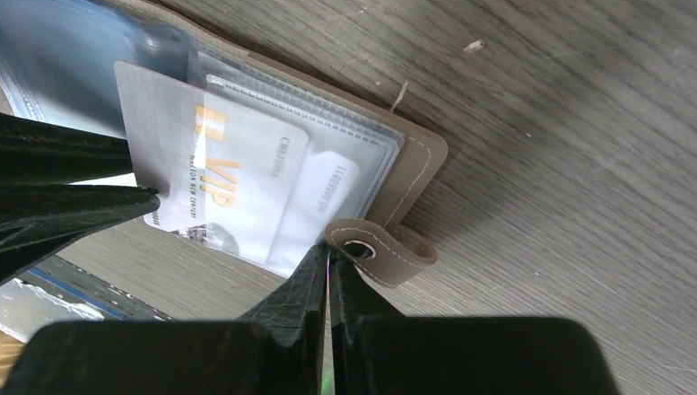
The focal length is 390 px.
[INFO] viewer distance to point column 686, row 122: 8.3 cm
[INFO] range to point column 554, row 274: 12.7 cm
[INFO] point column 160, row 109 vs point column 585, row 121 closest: point column 585, row 121
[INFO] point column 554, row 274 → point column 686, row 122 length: 6.0 cm
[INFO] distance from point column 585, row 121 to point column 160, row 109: 11.1 cm
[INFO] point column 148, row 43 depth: 10.4 cm
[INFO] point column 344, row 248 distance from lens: 12.6 cm
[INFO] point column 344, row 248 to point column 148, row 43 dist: 8.2 cm
